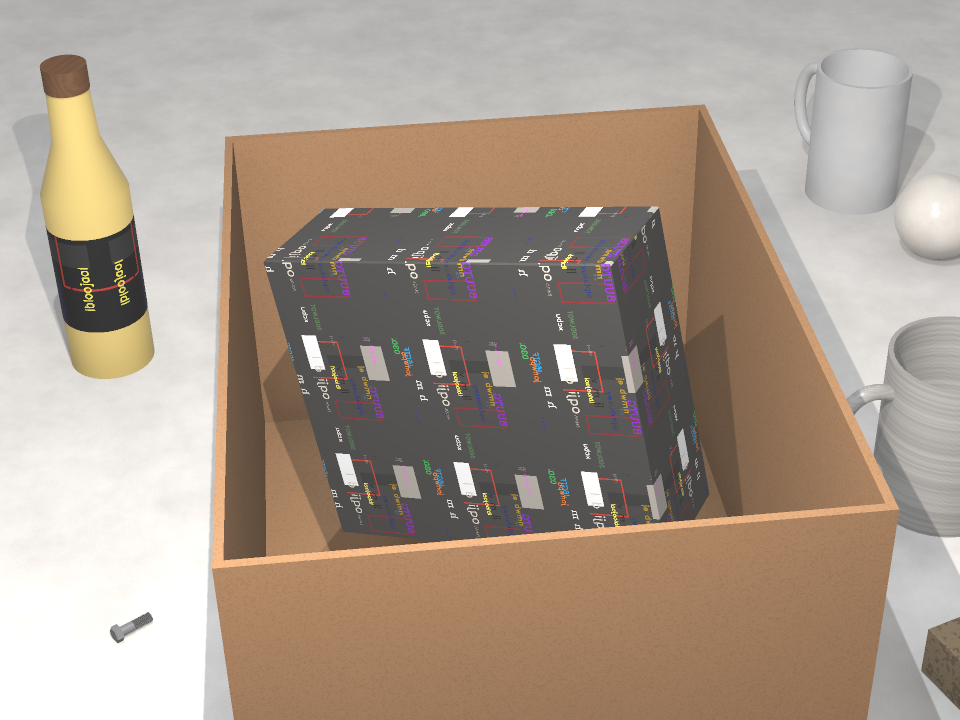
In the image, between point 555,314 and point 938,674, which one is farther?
point 938,674

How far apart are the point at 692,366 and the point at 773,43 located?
0.617 metres

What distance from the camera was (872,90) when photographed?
1338 mm

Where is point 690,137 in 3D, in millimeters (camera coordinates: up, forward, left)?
(141, 1090, -133)

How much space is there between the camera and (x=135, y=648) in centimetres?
100.7

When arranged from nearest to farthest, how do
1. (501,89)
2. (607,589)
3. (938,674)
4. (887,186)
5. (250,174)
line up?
1. (607,589)
2. (938,674)
3. (250,174)
4. (887,186)
5. (501,89)

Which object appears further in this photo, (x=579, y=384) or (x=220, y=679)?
(x=220, y=679)

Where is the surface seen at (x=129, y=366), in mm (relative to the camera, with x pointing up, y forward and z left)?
(-5, 1232, 251)

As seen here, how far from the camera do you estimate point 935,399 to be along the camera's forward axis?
102.0 centimetres

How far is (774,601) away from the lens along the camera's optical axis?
2.558 ft

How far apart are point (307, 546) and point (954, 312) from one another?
527 millimetres

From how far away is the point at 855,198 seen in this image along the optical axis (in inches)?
54.86

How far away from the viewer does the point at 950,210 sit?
129.8 cm

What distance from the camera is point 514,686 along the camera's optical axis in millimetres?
793

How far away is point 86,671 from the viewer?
992 mm

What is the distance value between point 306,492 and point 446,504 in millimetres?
253

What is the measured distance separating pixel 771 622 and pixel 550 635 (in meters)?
0.102
